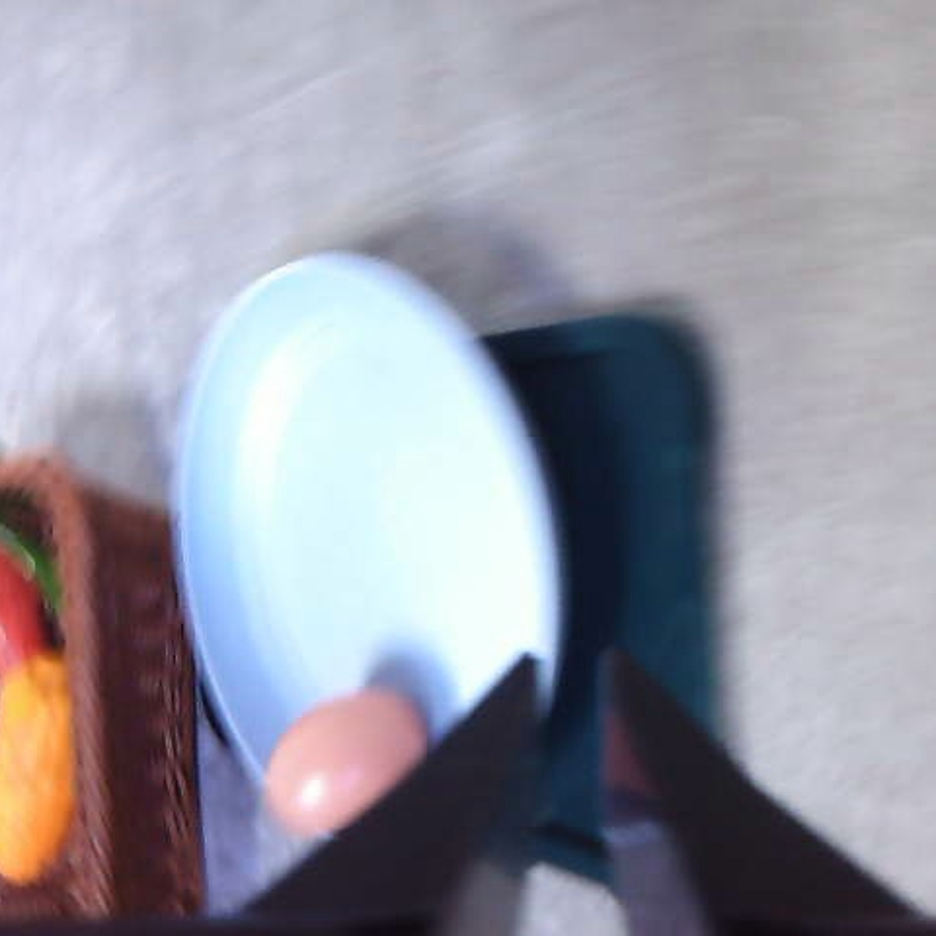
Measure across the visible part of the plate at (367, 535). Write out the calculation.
True size ≈ 14.8 cm
Edges: (297, 262), (399, 688)
Size in pixels = √((399 − 297)² + (688 − 262)²) = 438 px
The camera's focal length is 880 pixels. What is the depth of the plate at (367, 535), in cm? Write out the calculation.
Distance from the camera = focal length × true size ÷ size in pixels = 880 × 14.8 ÷ 438 = 29.7 cm
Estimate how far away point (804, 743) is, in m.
0.215
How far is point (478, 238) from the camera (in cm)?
27.7
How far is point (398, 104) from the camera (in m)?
0.299
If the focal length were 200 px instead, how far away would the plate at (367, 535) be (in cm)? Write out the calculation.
Distance from the camera = focal length × true size ÷ size in pixels = 200 × 14.8 ÷ 438 = 6.8 cm
